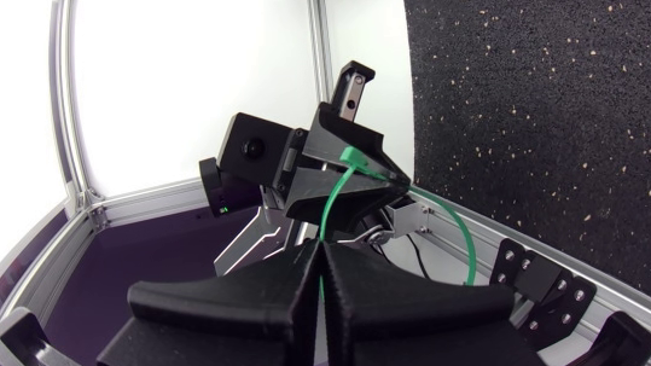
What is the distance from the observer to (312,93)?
0.773 metres

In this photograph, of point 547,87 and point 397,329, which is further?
point 547,87

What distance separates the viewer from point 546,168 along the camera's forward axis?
251 millimetres

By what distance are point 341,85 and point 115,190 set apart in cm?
73.4

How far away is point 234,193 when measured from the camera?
24.6 cm

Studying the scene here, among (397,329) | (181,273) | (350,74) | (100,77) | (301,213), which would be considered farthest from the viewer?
(181,273)

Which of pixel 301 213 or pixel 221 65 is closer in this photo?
pixel 301 213

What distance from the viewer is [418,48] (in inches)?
15.80

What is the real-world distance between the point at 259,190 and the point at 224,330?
0.716ft

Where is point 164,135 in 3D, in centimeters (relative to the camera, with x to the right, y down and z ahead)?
(-42.9, -12.2, 63.7)

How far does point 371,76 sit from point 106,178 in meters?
0.758

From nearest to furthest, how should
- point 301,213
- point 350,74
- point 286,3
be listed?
point 301,213 → point 350,74 → point 286,3

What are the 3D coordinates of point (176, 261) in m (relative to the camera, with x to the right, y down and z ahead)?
(-1.353, 0.730, 2.181)

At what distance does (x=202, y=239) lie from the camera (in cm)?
245.7

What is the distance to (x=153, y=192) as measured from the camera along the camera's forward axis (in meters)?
0.623

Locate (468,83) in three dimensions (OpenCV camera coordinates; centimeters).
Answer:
(20.2, -13.9, 33.4)

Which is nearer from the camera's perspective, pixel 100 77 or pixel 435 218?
pixel 435 218

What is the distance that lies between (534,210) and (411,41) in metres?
0.333

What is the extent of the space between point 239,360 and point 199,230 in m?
2.903

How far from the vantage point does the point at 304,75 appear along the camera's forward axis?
748 millimetres

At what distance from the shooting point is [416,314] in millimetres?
44

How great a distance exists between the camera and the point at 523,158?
28.1 cm

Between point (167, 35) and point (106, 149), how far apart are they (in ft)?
1.139
